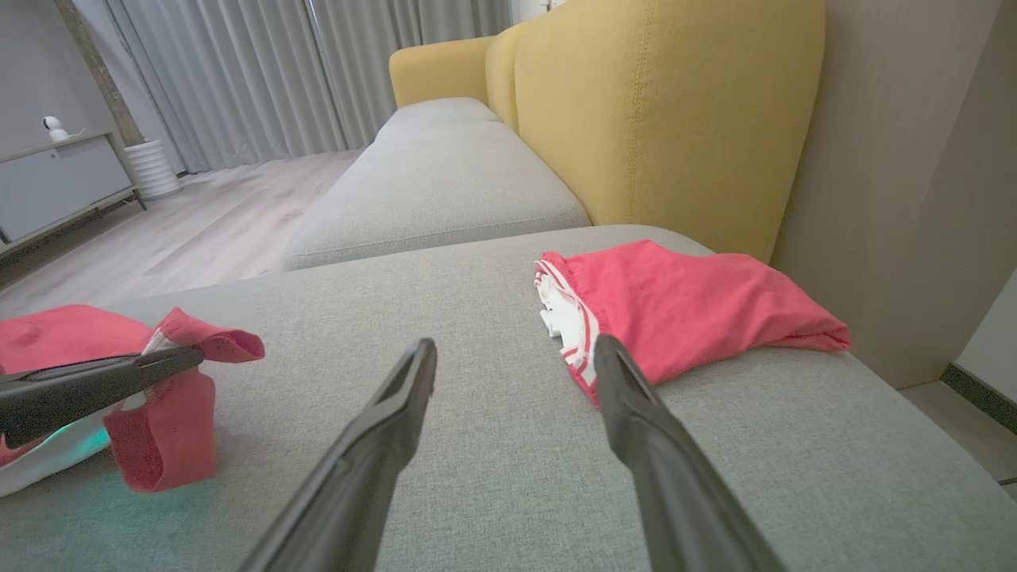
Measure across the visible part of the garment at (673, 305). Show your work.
Real size ≈ 21.1 cm
Opposite edges: (549, 333), (790, 280)
Apparent size = sqrt((790 - 549)^2 + (333 - 280)^2) = 247 px
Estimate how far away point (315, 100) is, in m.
3.207
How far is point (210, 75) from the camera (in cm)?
300.8
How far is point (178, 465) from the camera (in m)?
0.205
